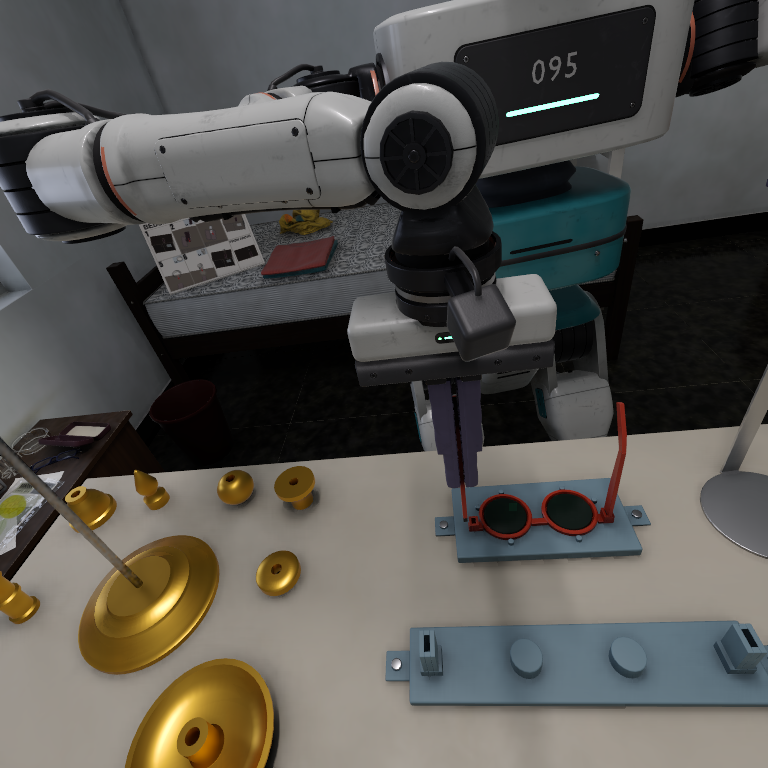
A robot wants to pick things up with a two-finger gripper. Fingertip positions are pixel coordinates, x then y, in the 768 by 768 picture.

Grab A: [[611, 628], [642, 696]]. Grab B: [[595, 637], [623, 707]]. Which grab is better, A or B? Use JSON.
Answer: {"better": "A", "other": "slips"}

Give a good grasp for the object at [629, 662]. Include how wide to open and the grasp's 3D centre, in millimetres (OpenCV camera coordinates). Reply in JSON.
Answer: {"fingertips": [[596, 639], [658, 682]], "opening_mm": 48, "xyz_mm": [198, 226, 356]}

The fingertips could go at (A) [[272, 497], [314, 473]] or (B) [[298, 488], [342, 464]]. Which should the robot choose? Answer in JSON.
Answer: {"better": "A", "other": "finger_hits_object"}

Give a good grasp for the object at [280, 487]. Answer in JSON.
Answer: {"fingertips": [[274, 509], [326, 483]]}

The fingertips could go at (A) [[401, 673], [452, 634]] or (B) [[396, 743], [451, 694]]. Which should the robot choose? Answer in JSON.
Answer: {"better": "A", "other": "misses"}

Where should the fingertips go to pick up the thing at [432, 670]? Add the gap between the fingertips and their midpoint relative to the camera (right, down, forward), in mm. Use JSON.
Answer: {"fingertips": [[410, 658], [451, 659]], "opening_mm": 35, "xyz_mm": [40, 237, 375]}

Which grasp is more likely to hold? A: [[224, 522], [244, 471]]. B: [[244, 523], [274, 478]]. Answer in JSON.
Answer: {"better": "A", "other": "misses"}

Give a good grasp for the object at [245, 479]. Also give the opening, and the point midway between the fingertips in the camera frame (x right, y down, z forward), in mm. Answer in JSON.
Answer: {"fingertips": [[215, 508], [262, 480]], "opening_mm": 66, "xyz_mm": [-190, 146, 574]}

